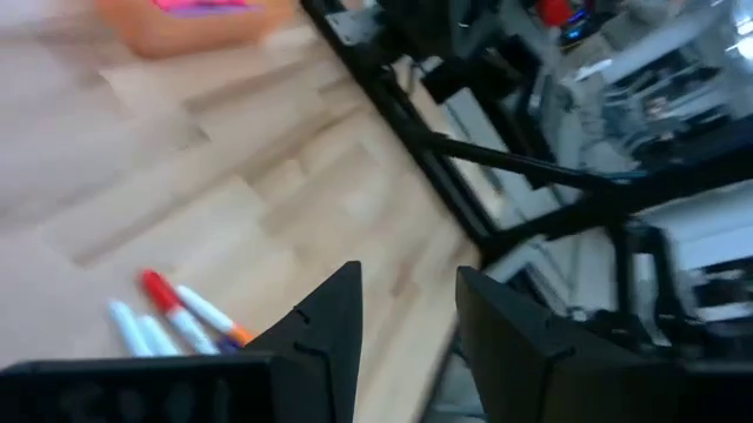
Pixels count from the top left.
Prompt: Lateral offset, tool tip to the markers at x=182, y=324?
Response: 15.8 cm to the left

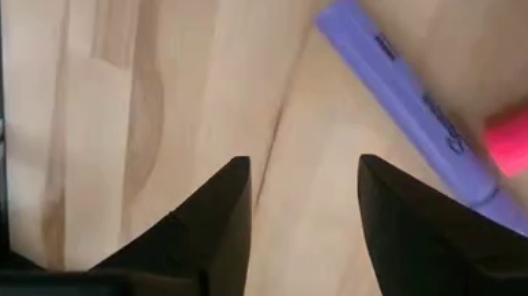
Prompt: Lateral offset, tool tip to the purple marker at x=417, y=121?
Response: 4.7 cm to the right

